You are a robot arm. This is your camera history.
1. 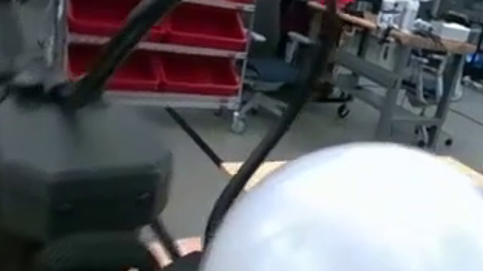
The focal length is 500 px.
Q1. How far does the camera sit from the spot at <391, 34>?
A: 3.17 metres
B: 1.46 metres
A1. A

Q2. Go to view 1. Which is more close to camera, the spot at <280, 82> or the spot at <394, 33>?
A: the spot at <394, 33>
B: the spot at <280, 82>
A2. A

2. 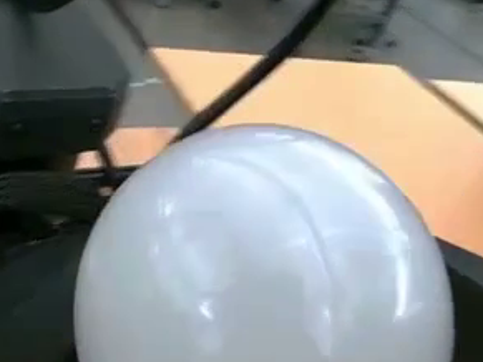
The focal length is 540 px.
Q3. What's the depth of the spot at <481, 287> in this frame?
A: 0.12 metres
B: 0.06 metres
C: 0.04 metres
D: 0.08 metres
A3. D

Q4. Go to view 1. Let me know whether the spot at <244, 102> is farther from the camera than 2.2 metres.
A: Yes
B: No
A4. A

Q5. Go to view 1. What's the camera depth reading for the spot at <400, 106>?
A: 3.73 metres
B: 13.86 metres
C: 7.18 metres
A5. A

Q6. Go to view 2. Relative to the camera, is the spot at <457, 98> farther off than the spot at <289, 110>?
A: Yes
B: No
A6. A

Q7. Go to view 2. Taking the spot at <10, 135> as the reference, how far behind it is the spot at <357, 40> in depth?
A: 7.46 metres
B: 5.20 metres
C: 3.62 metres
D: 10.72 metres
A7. C

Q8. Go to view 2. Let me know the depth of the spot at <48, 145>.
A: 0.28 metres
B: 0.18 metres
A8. B

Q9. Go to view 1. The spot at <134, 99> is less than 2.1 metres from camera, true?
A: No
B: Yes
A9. A

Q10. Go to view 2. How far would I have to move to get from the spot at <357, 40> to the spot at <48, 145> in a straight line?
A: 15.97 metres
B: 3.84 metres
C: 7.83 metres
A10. B

